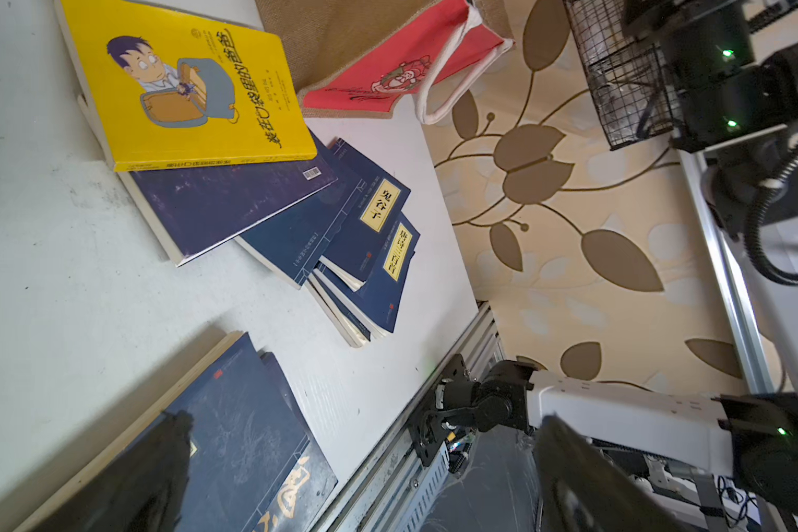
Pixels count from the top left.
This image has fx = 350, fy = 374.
Query: To open up the sideways distance to the dark book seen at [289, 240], should the arm shift right or left as seen by the wrist camera?
Result: right
Query: In the camera's view, shifting the gripper which way, left or right, would narrow the sideways gap to the dark book?
Result: left
